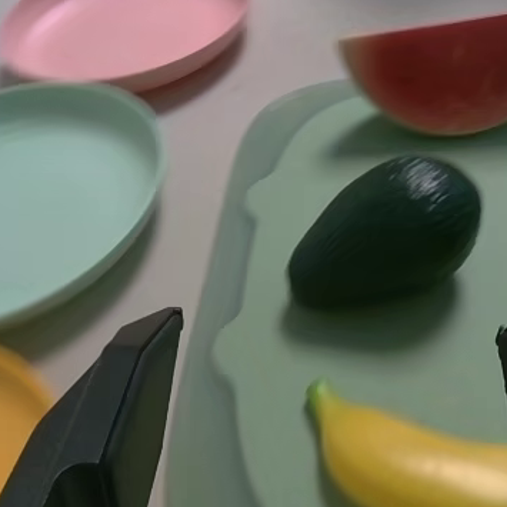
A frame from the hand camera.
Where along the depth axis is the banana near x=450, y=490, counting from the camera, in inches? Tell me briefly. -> Looking through the camera, the banana near x=450, y=490 is about 7.7 inches away.
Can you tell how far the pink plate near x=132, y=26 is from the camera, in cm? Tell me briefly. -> From the lens, the pink plate near x=132, y=26 is about 45.3 centimeters away.
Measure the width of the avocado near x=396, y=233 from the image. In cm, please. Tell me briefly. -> The width of the avocado near x=396, y=233 is 5.5 centimeters.
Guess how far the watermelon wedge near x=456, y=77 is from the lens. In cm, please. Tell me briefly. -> The watermelon wedge near x=456, y=77 has a depth from the camera of 31.0 centimeters.
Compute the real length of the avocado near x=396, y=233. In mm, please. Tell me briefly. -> From one end to the other, the avocado near x=396, y=233 is roughly 85 millimeters.
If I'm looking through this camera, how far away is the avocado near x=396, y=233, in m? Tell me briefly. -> In camera coordinates, the avocado near x=396, y=233 has a depth of 0.235 meters.
